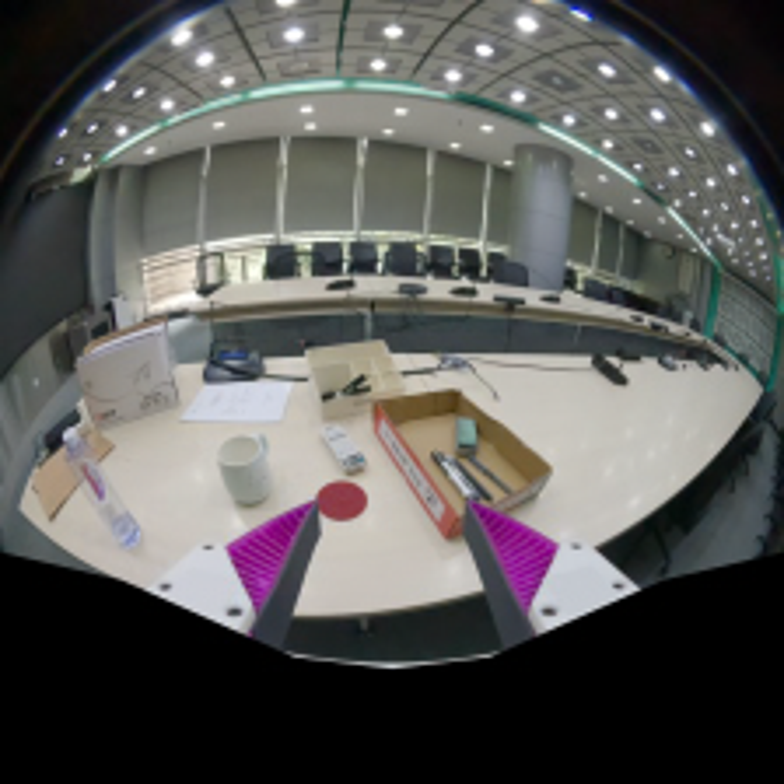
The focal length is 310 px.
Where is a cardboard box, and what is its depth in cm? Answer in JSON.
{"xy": [334, 369], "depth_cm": 78.0}
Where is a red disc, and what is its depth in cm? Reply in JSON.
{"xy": [337, 498], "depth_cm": 51.4}
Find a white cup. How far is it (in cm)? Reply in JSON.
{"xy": [246, 470], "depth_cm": 43.4}
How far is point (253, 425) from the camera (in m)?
0.68
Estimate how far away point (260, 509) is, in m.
0.47
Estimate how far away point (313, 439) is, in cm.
65.6
